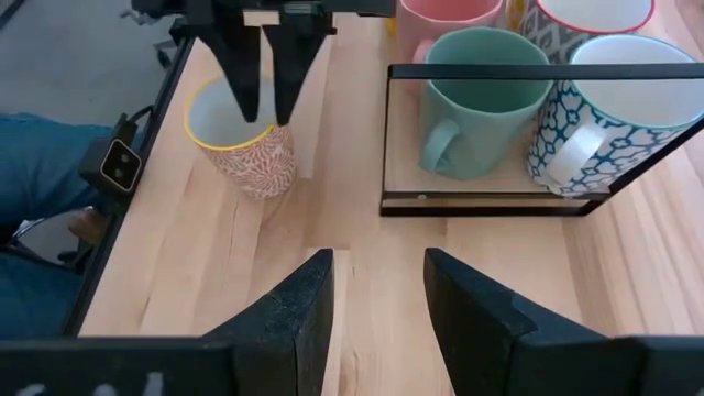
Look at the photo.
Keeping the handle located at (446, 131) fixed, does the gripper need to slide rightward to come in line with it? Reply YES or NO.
YES
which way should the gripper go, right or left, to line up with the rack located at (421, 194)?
right
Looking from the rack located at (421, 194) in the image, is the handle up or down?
up
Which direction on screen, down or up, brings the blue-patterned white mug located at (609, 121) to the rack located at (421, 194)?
down
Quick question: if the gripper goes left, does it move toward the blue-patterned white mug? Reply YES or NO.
NO
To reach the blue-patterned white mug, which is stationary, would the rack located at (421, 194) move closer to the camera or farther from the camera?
closer
